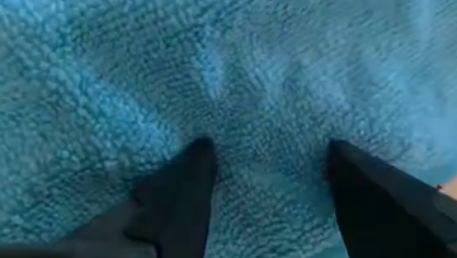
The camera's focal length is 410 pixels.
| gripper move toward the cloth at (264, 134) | Left 0.3 centimetres, up 0.8 centimetres, forward 0.1 centimetres |
